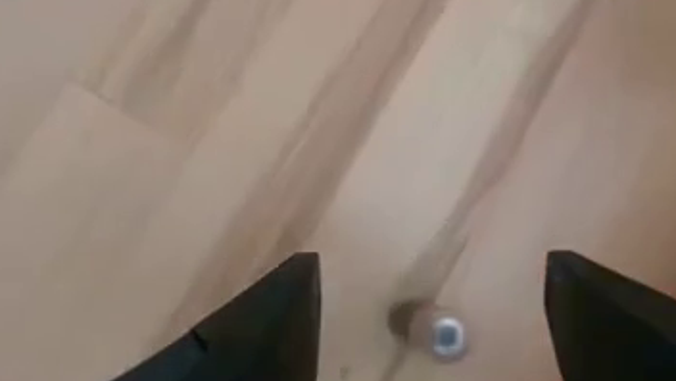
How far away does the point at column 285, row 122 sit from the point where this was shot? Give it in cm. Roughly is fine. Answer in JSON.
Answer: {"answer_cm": 20}
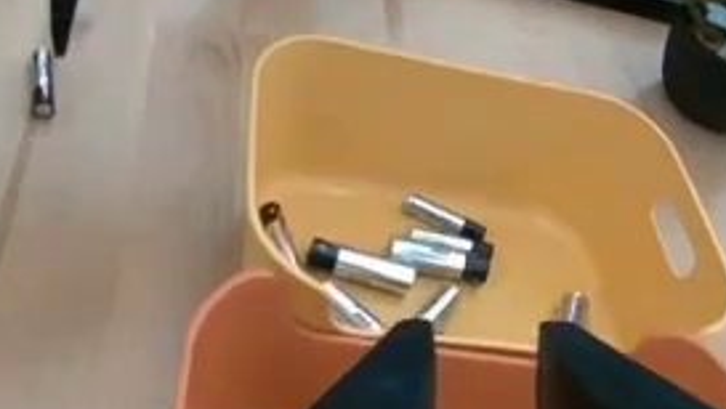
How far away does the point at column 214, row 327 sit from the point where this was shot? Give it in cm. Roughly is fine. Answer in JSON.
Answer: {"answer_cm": 28}
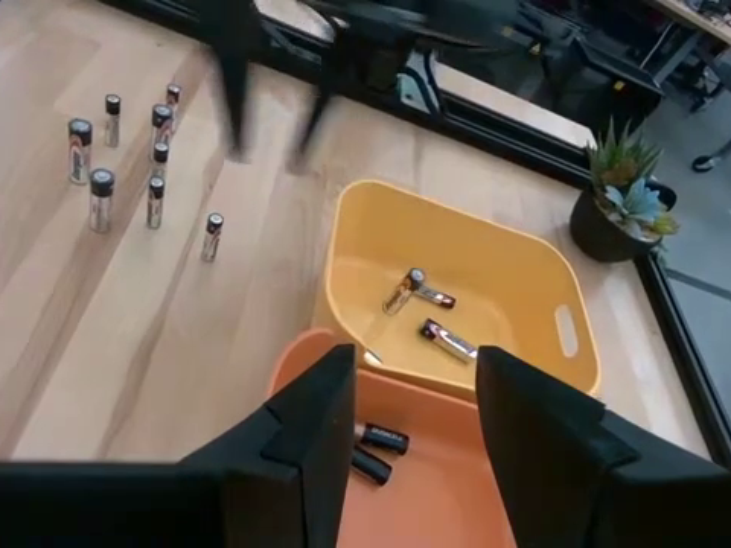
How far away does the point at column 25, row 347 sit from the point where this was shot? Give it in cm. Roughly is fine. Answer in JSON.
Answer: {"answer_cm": 28}
